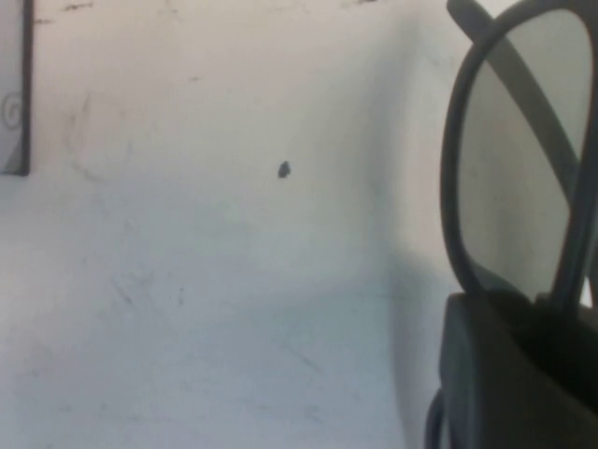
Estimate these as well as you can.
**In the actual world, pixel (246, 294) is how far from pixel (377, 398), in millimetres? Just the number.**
46

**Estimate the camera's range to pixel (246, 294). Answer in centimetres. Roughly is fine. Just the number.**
16

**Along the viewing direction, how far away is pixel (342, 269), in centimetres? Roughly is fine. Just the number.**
15

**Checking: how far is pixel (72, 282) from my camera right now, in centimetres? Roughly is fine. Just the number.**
17

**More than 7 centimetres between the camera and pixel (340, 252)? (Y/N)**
Y

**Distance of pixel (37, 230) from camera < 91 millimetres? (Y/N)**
N

